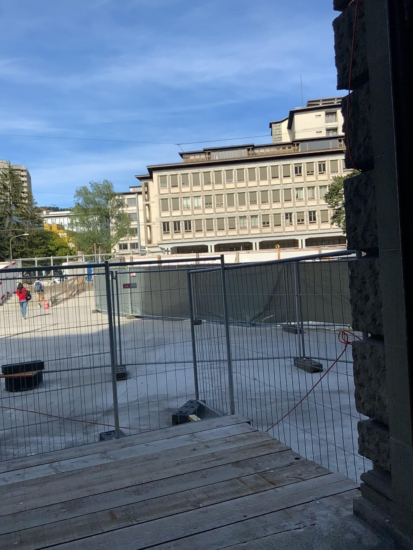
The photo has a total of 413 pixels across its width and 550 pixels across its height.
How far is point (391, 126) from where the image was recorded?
2184mm

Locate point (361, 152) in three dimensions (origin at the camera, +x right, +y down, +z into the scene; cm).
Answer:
(89, -66, 261)

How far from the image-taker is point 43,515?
3.11 m

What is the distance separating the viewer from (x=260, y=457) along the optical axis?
386cm

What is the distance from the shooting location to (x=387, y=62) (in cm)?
209

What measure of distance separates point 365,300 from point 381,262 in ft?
0.98

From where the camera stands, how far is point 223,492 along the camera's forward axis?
326 centimetres

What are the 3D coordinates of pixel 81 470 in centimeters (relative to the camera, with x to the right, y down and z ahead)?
(-102, 166, 378)

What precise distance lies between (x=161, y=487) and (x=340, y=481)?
1299 mm

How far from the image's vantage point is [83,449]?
4.28m

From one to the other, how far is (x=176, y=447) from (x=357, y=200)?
9.06 ft

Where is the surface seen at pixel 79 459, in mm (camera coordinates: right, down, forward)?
(-1101, 1669, 4008)

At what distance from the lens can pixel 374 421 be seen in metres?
2.69

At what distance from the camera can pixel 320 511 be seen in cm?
293

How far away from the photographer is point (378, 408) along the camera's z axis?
264 centimetres
